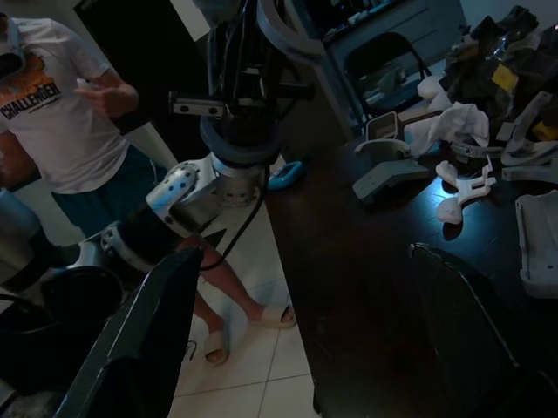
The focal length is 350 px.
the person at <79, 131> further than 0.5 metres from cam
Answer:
yes
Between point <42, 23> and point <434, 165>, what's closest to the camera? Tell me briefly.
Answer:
The nearer one is point <434, 165>.
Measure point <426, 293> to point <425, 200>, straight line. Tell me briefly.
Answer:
roughly 0.293 metres
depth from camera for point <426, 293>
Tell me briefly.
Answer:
Estimated at 0.100 metres.
